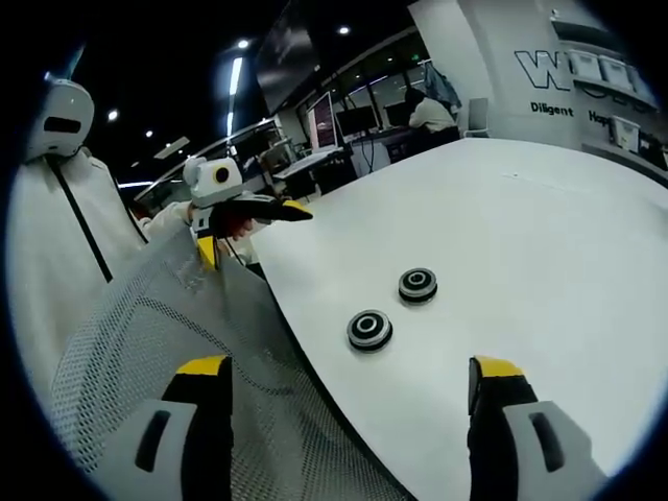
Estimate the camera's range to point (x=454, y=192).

41.9 centimeters.

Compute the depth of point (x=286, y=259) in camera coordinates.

41.5 centimeters.

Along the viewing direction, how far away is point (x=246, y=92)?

310.9 centimeters from the camera.

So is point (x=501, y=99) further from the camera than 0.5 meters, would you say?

yep

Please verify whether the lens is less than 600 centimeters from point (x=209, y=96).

yep

